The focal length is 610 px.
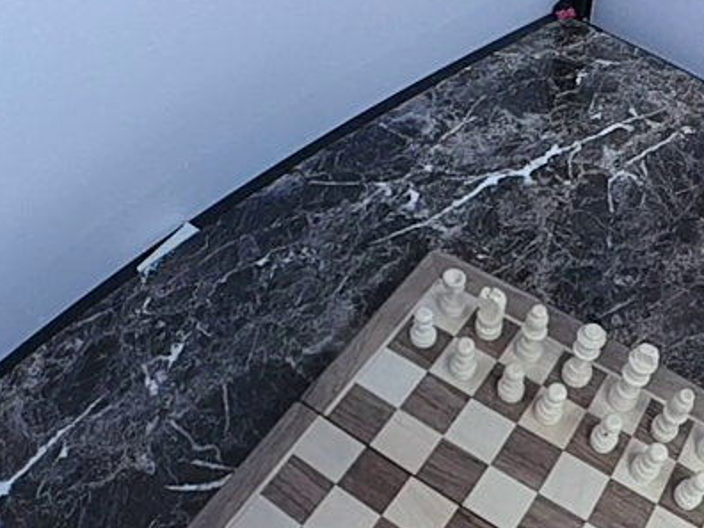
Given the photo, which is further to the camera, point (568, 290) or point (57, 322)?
point (57, 322)

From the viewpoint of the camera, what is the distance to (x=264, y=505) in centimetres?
31.0

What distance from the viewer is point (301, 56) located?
1.657 feet

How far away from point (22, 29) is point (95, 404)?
0.839 feet

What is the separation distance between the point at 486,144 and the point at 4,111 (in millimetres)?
385

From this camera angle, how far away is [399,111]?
56.5 cm

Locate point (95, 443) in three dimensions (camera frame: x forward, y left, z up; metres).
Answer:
(0.372, 0.173, -0.116)

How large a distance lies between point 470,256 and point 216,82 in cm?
23.9

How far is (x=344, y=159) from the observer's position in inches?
20.65

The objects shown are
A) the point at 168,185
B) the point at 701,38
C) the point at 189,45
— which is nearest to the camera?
the point at 189,45

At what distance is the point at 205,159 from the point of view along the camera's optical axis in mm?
497

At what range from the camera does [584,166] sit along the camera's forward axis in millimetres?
495

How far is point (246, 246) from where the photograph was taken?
47.0 cm

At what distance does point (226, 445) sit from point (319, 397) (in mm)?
70

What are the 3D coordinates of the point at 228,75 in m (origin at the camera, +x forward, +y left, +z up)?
(0.469, 0.099, 0.151)

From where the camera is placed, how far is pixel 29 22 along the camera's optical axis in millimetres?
335

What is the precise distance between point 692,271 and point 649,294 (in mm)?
47

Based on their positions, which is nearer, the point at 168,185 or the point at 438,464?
the point at 438,464

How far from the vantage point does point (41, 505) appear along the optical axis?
34.5cm

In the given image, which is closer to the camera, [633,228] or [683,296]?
[683,296]

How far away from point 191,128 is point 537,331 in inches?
12.15

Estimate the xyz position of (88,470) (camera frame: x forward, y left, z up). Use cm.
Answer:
(35.9, 17.5, -13.1)

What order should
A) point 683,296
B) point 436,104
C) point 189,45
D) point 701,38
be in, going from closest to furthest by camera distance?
point 683,296, point 189,45, point 436,104, point 701,38
